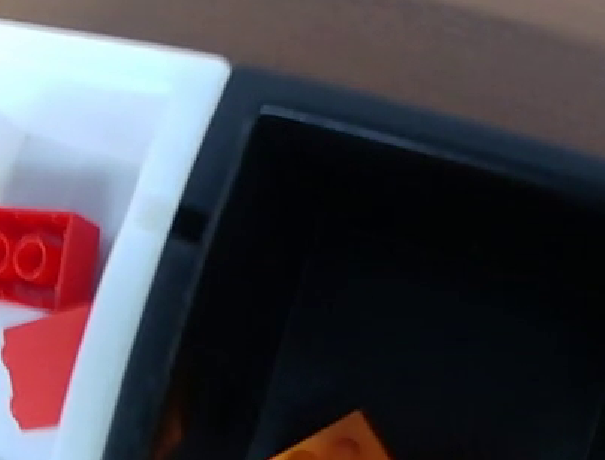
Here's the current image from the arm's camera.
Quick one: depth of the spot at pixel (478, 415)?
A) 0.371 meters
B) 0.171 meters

B

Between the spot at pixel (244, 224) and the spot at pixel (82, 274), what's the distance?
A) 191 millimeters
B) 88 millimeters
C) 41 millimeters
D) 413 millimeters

B

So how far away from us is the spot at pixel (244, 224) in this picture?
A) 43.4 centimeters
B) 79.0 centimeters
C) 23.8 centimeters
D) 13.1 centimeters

D

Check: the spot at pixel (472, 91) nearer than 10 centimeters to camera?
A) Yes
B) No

B

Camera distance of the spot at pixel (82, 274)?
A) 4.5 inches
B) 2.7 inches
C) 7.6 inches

C

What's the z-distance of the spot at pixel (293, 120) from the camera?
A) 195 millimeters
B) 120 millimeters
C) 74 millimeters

B

